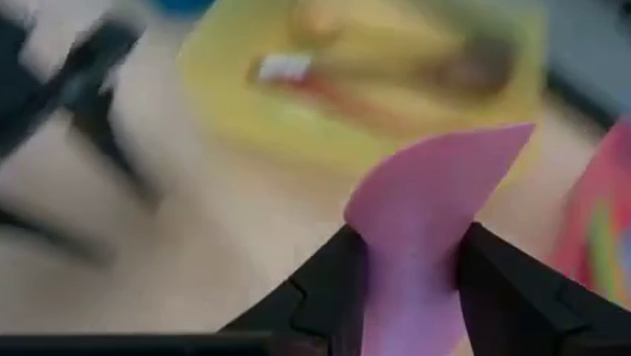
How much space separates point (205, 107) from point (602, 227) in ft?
0.996

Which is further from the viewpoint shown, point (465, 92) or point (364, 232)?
point (465, 92)

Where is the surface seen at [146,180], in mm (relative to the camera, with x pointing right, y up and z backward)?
(-117, -2, -331)

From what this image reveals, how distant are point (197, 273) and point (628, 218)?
0.313m

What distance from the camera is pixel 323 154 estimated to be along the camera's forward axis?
1.134 ft

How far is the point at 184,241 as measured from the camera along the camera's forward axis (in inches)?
12.27

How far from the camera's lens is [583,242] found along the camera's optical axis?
0.312 meters

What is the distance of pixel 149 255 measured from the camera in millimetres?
306

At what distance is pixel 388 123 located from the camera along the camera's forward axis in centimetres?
36.7

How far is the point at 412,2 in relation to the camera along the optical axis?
1.339 feet

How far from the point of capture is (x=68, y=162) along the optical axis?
0.341 metres

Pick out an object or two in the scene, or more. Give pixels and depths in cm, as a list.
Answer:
- pink silicone spatula (413,238): 9.2 cm

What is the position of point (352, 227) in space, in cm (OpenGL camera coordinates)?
(0.8, -1.0, -9.6)

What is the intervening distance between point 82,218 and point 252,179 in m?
0.114

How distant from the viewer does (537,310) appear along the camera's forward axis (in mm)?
61

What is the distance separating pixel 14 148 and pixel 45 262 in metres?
0.100

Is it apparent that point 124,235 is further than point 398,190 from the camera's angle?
Yes

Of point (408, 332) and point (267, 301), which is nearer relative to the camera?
point (267, 301)
